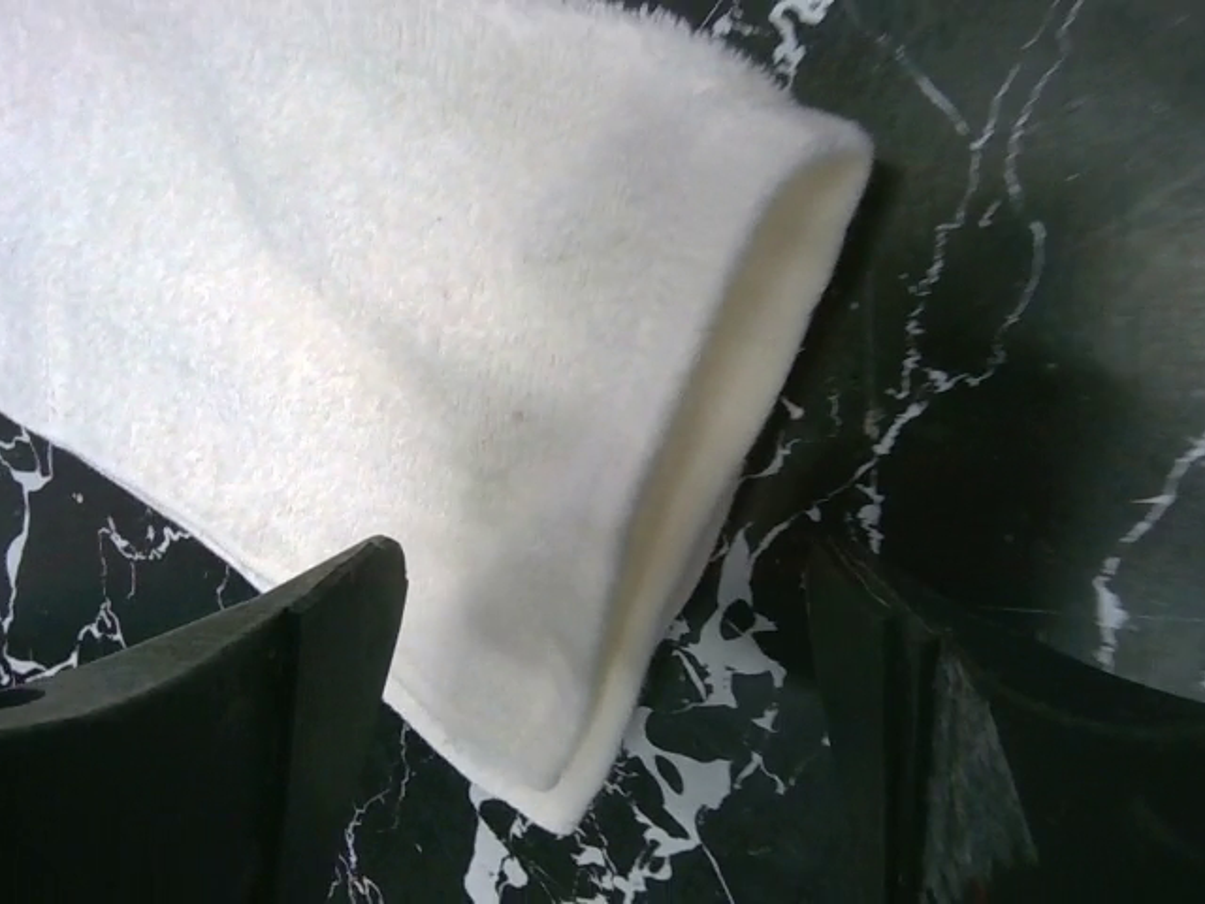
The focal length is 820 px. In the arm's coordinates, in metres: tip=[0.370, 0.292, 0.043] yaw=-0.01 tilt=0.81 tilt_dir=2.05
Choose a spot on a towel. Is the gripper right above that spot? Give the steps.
Towel: at (373, 262)
Where the gripper would land: (621, 544)
Gap right in the picture ≈ -0.053 m
Gap up in the picture ≈ 0.052 m
Picture right, in the arm's axes = (cos(yaw), sin(yaw)) = (cos(-0.01), sin(-0.01)) = (1.000, -0.010)
Picture up, in the arm's axes = (-sin(yaw), cos(yaw)) = (0.010, 1.000)
Move = gap right * picture right + gap up * picture up = -0.053 * (1.000, -0.010) + 0.052 * (0.010, 1.000) = (-0.052, 0.053) m
Target = tip + move = (0.370, 0.292) + (-0.052, 0.053) = (0.318, 0.345) m
Distance to move = sqrt((-0.052)^2 + 0.053^2) = 0.074 m
Lined up (within 0.02 m)? 0.074 >= 0.02, so no
